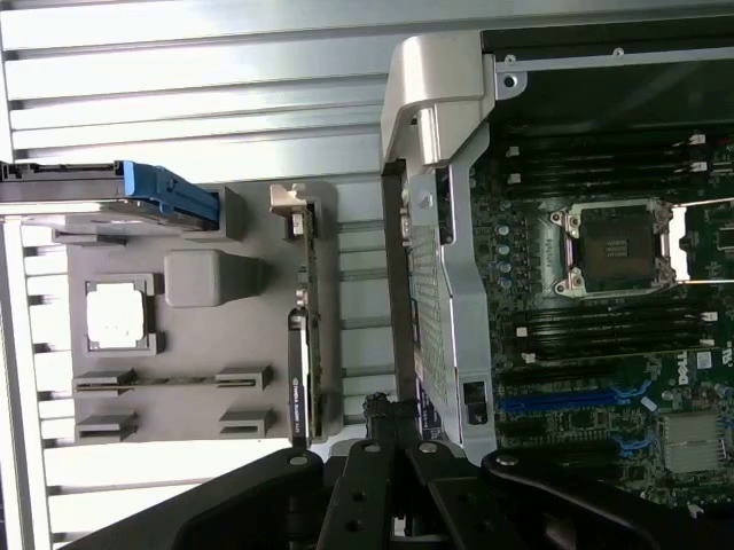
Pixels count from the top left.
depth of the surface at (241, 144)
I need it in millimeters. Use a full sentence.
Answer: The camera is separated from the surface at (241, 144) by 369 millimetres.
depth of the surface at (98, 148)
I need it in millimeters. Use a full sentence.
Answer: The camera is separated from the surface at (98, 148) by 369 millimetres.
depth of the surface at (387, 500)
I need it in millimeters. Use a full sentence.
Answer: The camera is separated from the surface at (387, 500) by 84 millimetres.
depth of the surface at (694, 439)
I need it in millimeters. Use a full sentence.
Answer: The camera is separated from the surface at (694, 439) by 356 millimetres.
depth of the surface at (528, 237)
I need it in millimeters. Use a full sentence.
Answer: The camera is separated from the surface at (528, 237) by 351 millimetres.
